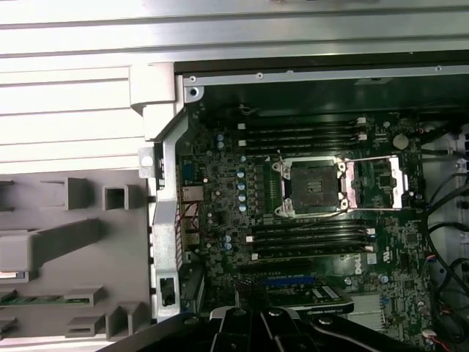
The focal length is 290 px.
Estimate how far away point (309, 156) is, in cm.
36.5
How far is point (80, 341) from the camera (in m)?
0.369
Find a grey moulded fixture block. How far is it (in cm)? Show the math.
Pixel: (75, 187)
Edges: (64, 178), (67, 209)
Apparent size = √((67 - 64)² + (209 - 178)²) = 31 px
Real size ≈ 3.6 cm
Distance from the camera = focal length × real size / apparent size = 290 × 3.6 / 31 = 33.7 cm
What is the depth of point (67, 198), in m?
0.333
